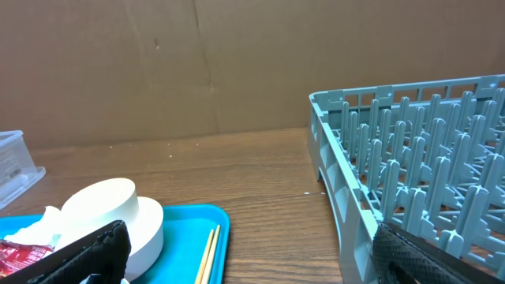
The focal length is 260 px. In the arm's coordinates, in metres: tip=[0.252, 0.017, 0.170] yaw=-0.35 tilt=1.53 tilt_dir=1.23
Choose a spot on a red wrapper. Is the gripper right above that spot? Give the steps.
Red wrapper: at (20, 255)
Where the gripper would land: below the picture
Gap right in the picture ≈ -0.308 m
Gap up in the picture ≈ 0.145 m
Picture right, in the arm's axes = (cos(yaw), sin(yaw)) = (cos(-0.35), sin(-0.35)) = (0.939, -0.343)
Picture up, in the arm's axes = (-sin(yaw), cos(yaw)) = (0.343, 0.939)
Move = gap right × picture right + gap up × picture up = -0.308 × (0.939, -0.343) + 0.145 × (0.343, 0.939) = (-0.239, 0.242) m
Target = tip + move = (0.252, 0.017) + (-0.239, 0.242) = (0.013, 0.259) m
Length of the move = √((-0.239)² + 0.242²) = 0.340 m
Lined up (within 0.02 m)? 0.340 ≥ 0.02, so no
